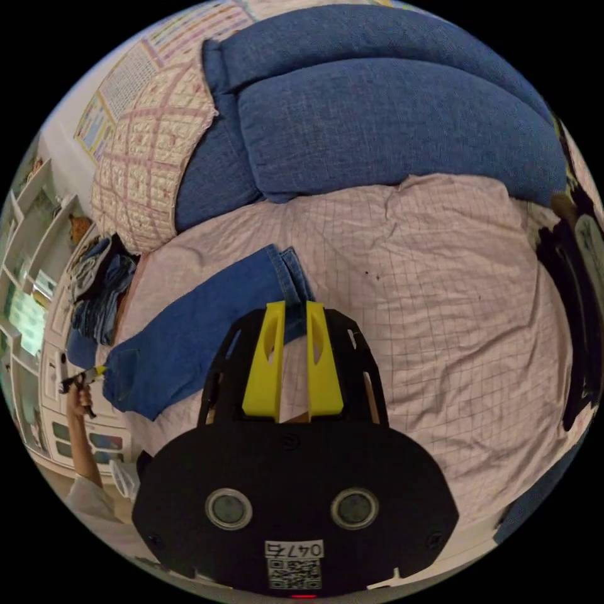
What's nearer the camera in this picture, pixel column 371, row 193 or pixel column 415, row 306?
The nearer one is pixel column 415, row 306.
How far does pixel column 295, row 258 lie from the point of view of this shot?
Pixel column 295, row 258 sits about 15.1 inches away.
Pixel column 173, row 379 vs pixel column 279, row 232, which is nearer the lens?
Pixel column 173, row 379 sits closer.
